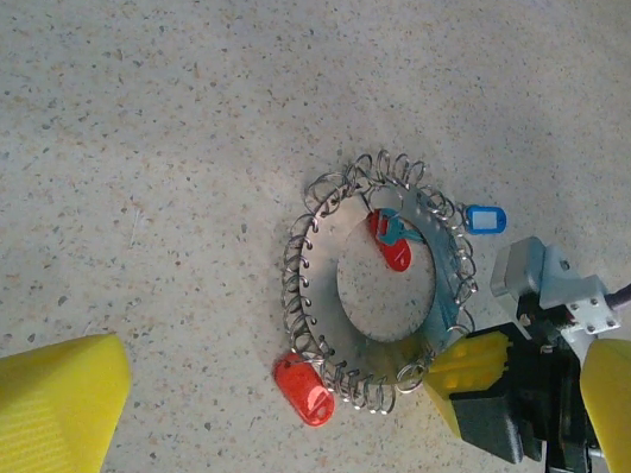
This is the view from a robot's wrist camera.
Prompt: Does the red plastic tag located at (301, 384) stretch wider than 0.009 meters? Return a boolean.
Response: True

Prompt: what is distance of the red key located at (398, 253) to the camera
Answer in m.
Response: 0.322

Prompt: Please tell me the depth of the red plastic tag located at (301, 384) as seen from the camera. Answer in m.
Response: 0.265

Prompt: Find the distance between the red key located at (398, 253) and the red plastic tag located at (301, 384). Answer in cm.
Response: 10.8

